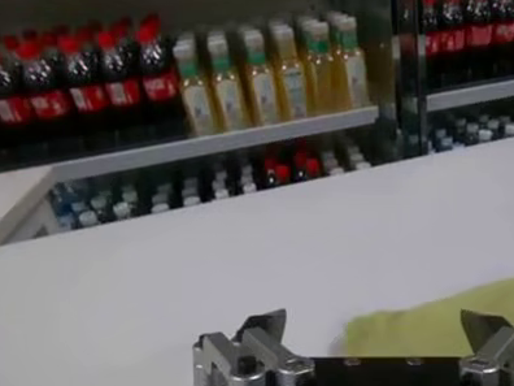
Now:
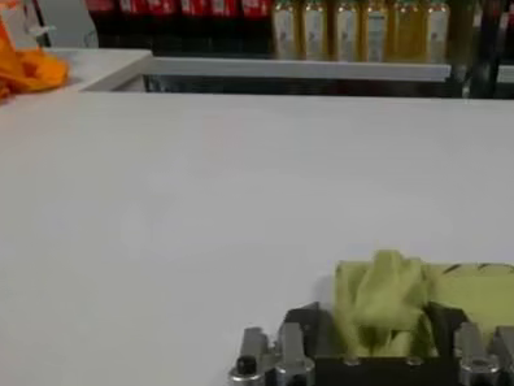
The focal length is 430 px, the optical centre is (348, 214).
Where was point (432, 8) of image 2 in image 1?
[347, 54]
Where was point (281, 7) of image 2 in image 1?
[189, 83]
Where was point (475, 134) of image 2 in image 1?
[458, 201]
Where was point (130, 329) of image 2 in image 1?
out of view
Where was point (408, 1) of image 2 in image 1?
[321, 52]
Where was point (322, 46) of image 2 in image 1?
[242, 113]
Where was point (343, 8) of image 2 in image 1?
[256, 71]
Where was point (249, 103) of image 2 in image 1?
[193, 219]
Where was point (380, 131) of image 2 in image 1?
[358, 224]
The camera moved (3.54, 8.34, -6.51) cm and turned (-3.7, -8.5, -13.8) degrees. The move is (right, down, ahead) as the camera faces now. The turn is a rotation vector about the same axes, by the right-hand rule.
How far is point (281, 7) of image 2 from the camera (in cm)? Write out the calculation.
Same point in image 1: (189, 83)
Lens distortion: small
With the camera's turn undone = (189, 83) rotated by (3.7, 8.5, 13.8) degrees = (293, 31)
Shift in y = 31 − 7 = 24 px
Pixels from centre = 31 − 214 = -183 px
Depth = (focal length × move down − pixels from centre × move ahead) ÷ shift = (430 × 8.34 − (-183) × (-6.51)) ÷ 24 = (3586.2 − 1191.33) ÷ 24 = 2394.87 ÷ 24 = 99.8 cm
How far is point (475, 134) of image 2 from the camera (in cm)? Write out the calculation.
Same point in image 1: (458, 201)
Lens distortion: small
With the camera's turn undone = (458, 201) rotated by (3.7, 8.5, 13.8) degrees = (532, 208)
Shift in y = 208 − 134 = 74 px
Pixels from centre = 208 − 214 = -6 px
Depth = (focal length × move down − pixels from centre × move ahead) ÷ shift = (430 × 8.34 − (-6) × (-6.51)) ÷ 74 = (3586.2 − 39.06) ÷ 74 = 3547.14 ÷ 74 = 47.9 cm
